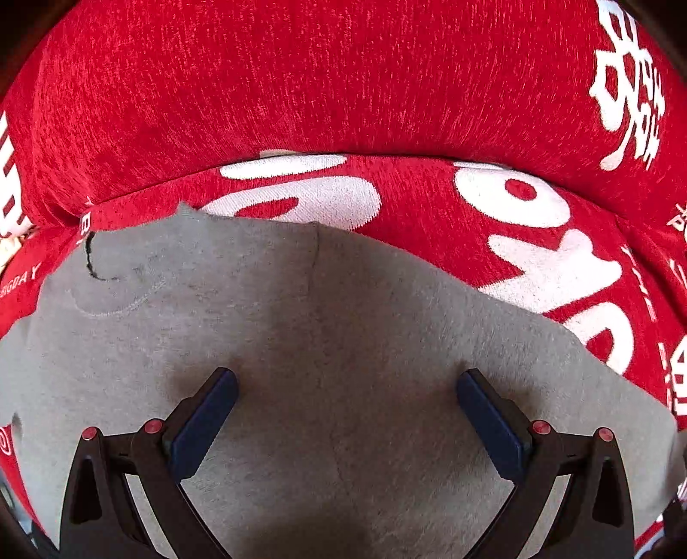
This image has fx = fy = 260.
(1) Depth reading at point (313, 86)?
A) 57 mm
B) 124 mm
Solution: B
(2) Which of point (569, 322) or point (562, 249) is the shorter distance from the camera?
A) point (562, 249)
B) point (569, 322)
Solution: B
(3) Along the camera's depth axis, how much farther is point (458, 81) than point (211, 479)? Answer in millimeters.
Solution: 23 mm.
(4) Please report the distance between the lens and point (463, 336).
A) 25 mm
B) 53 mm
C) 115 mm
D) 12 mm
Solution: C
